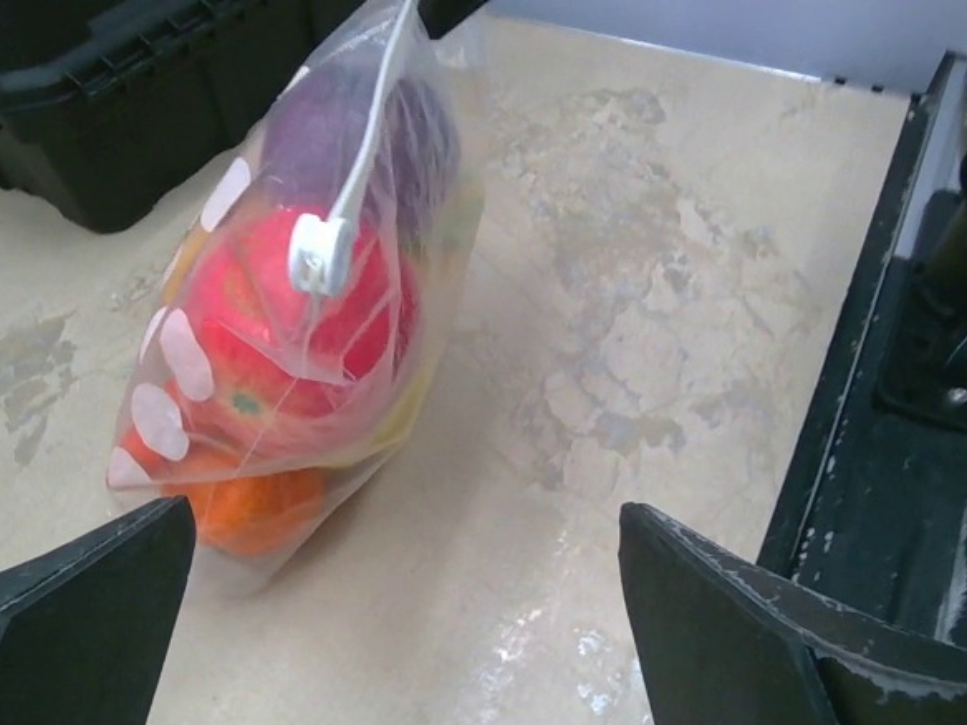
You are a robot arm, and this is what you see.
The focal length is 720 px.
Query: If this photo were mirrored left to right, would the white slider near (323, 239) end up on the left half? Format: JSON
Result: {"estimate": "no"}
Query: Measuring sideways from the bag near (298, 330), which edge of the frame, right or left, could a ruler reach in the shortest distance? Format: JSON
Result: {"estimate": "left"}
